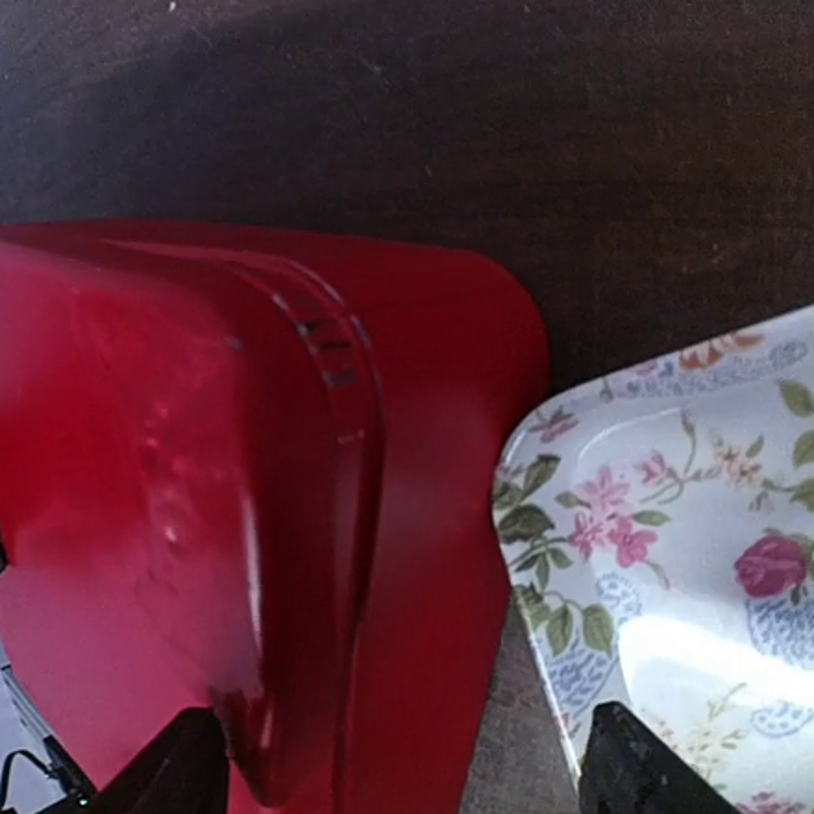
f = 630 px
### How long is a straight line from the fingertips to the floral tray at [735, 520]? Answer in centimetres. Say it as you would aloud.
seven centimetres

